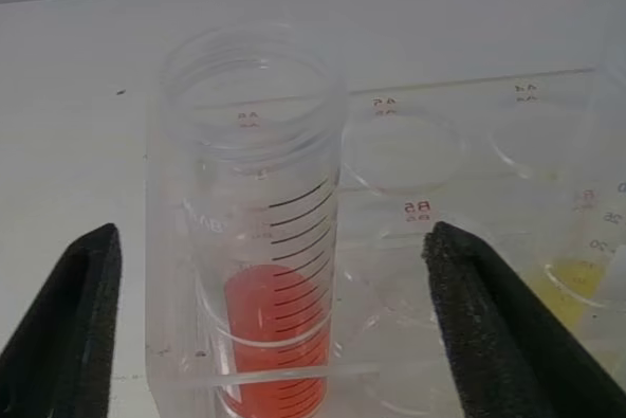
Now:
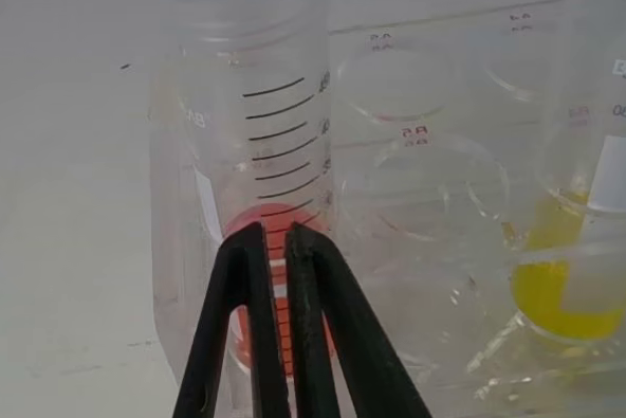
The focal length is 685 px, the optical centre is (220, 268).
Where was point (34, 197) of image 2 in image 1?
[25, 222]
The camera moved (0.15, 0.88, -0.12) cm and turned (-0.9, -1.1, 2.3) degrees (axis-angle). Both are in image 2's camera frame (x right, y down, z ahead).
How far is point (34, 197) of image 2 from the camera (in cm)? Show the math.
In image 1: (25, 222)
Lens distortion: small
With the camera's turn undone = (25, 222) rotated by (0.9, 1.1, -2.3) degrees = (37, 219)
Parallax in y = 219 − 197 = 22 px
Pixels from centre = 219 − 268 = -49 px
Depth = (focal length × move down − pixels from centre × move ahead) ÷ parallax = (685 × 0.88 − (-49) × (-0.12)) ÷ 22 = (602.8 − 5.88) ÷ 22 = 596.92 ÷ 22 = 27.1 cm
